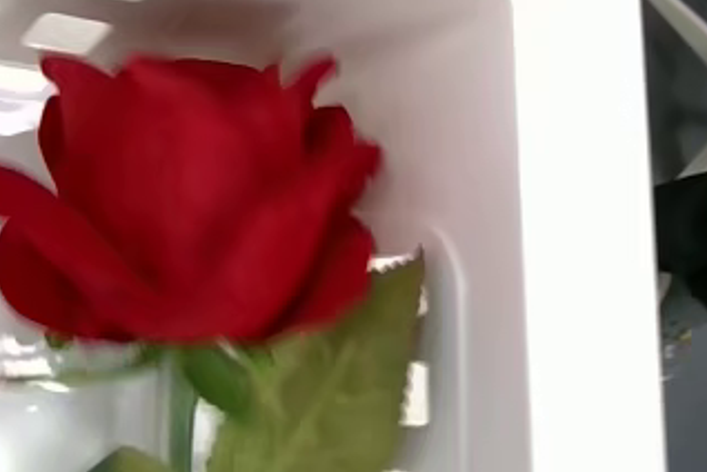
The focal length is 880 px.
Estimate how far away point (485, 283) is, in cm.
19.1
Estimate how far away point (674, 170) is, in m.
1.698
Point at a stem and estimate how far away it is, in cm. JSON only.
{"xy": [181, 399], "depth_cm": 22.6}
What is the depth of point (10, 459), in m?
0.207
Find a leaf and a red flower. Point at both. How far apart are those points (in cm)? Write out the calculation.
Leaf: at (319, 428), depth ≈ 19.9 cm
Red flower: at (154, 201), depth ≈ 18.2 cm
Offset across the image ≈ 6.2 cm
Depth offset = 19.9 − 18.2 = 1.7 cm
Total distance = √(offset across the image² + depth offset²) = √(6.2² + 1.7²) = 6.4 cm
